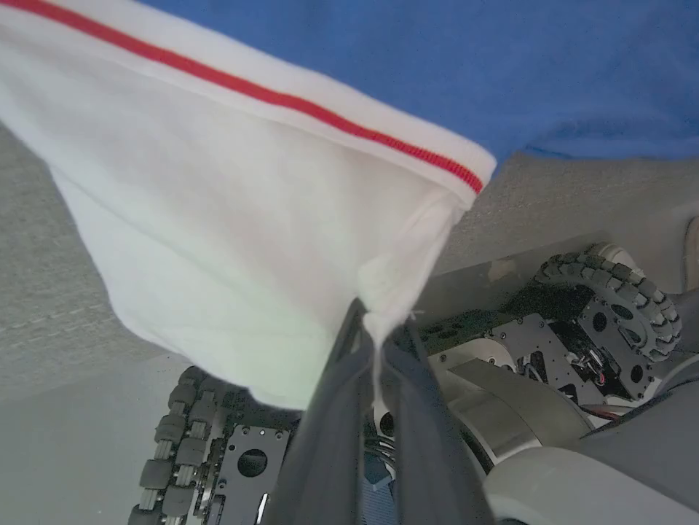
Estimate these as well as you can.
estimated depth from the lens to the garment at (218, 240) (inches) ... 4.7
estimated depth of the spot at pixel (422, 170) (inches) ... 4.8
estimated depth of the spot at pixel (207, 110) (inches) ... 4.5
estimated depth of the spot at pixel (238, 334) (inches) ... 5.0
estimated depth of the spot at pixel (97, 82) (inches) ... 4.1
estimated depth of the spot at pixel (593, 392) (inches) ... 16.0
